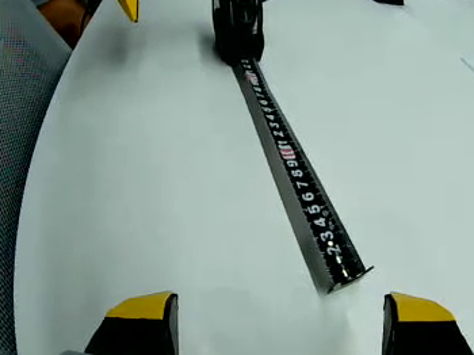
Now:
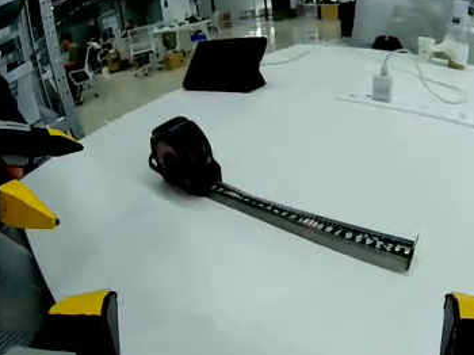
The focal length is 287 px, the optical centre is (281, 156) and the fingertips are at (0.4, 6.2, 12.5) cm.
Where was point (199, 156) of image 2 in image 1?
[239, 22]
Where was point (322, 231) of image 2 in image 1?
[289, 170]
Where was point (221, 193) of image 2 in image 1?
[244, 70]
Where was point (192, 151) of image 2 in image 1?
[234, 13]
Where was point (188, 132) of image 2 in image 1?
out of view
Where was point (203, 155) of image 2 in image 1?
[245, 23]
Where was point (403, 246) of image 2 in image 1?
[349, 264]
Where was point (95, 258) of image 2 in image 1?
[117, 65]
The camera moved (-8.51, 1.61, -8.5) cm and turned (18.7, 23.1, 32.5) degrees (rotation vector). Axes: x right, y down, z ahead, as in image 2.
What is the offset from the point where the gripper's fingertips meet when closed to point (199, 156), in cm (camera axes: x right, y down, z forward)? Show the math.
Match in image 1: (239, 22)
Lens distortion: noticeable, but triangulation still works here
Corrected for the turn = (239, 22) rotated by (-18.7, -23.1, -32.5) degrees = (69, 188)
Shift in x = 69 − 199 = -130 px
Pixels from centre = 69 − 281 = -212 px
Depth = (focal length × move right − pixels from centre × move ahead) ÷ shift = (287 × (-8.51) − (-212) × (-8.5)) ÷ (-130) = (-2442.37 − 1802) ÷ (-130) = -4244.37 ÷ (-130) = 32.6 cm
Right of the camera ≈ -9.6 cm
Down from the camera ≈ 0.0 cm
From the fingertips = (right, down, depth) − fingertips = (-9.6, 0.0, 32.6) − (0.4, 6.2, 12.5) = (-10.0, -6.2, 20.1) cm
Is that point where the fingertips would close? no
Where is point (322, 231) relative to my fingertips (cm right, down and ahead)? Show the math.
Match in image 1: (289, 170)
Lens distortion: small
Corrected for the turn = (289, 170) rotated by (-18.7, -23.1, -32.5) degrees = (207, 297)
Shift in x = 207 − 322 = -115 px
Pixels from centre = 207 − 281 = -74 px
Depth = (focal length × move right − pixels from centre × move ahead) ÷ shift = (287 × (-8.51) − (-74) × (-8.5)) ÷ (-115) = (-2442.37 − 629) ÷ (-115) = -3071.37 ÷ (-115) = 26.7 cm
Right of the camera ≈ 4.0 cm
Down from the camera ≈ 7.1 cm
From the fingertips = (right, down, depth) − fingertips = (4.0, 7.1, 26.7) − (0.4, 6.2, 12.5) = (3.6, 0.9, 14.2) cm
Is that point where the fingertips would close? no
